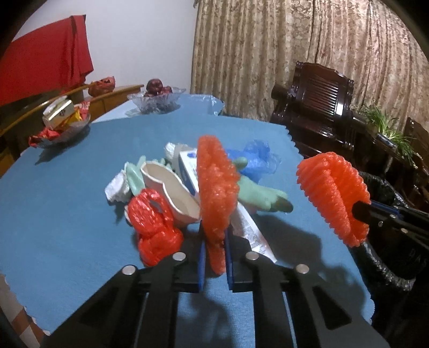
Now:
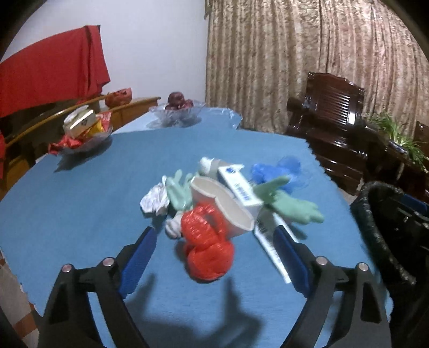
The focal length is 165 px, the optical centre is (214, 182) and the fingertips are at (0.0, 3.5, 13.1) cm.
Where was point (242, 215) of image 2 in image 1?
[189, 202]
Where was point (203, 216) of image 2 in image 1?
[148, 202]
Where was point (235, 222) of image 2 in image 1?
[180, 209]
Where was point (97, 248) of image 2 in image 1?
[62, 235]
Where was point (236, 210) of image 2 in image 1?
[183, 197]
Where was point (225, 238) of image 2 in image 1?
[172, 227]
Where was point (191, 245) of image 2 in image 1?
[137, 231]
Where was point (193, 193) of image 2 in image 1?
[144, 179]
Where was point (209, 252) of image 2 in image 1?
[153, 240]
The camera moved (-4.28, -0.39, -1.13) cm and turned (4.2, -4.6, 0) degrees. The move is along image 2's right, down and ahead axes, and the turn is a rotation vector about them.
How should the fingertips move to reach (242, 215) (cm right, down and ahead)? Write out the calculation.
In image 1: (189, 202)
Lens distortion: small
With the camera's turn undone = (189, 202) rotated by (-4.2, 4.6, 0) degrees = (202, 214)
Shift in x = 202 - 242 = -40 px
Pixels from centre = 202 - 214 = -12 px
Depth = (focal length * move right - pixels from centre * move ahead) / shift = (165 * (-4.28) - (-12) * (-1.13)) / (-40) = (-706.2 - 13.56) / (-40) = -719.76 / (-40) = 18.0 cm
Right of the camera ≈ 3.1 cm
Down from the camera ≈ 3.8 cm
Offset = (right, down, depth) - fingertips = (3.1, 3.8, 18.0) - (0.0, 3.5, 13.1) = (3.1, 0.3, 4.9) cm
Between the fingers? no
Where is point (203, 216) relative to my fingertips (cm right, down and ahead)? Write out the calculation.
In image 1: (148, 202)
Lens distortion: too large to triangulate
Estimated depth ≈ 17.1 cm
Right of the camera = (x - centre x) * depth / focal length = (203 - 214) * 17.1 / 165 = -1.1 cm
Down from the camera = (y - centre y) * depth / focal length = (216 - 182) * 17.1 / 165 = 3.5 cm
Offset = (right, down, depth) - fingertips = (-1.1, 3.5, 17.1) - (0.0, 3.5, 13.1) = (-1.1, 0.0, 4.0) cm
Between the fingers? no
